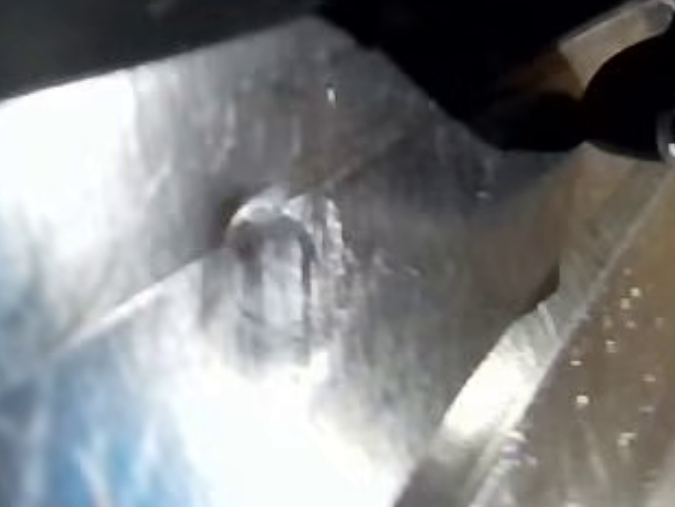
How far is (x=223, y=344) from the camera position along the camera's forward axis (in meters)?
0.086

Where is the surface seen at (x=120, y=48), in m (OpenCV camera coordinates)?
(-0.030, -0.028, 0.091)

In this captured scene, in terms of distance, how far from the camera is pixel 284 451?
85 millimetres

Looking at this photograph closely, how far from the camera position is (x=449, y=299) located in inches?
4.08

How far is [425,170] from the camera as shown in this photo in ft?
0.357

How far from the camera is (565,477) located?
10.3 centimetres

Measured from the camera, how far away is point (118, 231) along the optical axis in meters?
0.085

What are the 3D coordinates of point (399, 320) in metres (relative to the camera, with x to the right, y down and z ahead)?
(0.009, 0.010, 0.098)

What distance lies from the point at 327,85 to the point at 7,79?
45 mm

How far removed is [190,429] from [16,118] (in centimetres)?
4.5

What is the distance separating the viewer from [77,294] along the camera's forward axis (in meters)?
0.081

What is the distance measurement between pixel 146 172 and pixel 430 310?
0.046 m

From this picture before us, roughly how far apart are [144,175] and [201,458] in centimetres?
3.7

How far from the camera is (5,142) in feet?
0.279

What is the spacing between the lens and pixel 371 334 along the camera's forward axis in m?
0.096

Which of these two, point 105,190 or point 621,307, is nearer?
point 105,190

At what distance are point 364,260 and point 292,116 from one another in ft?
0.093

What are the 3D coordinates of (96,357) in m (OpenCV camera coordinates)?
(-0.028, 0.012, 0.080)
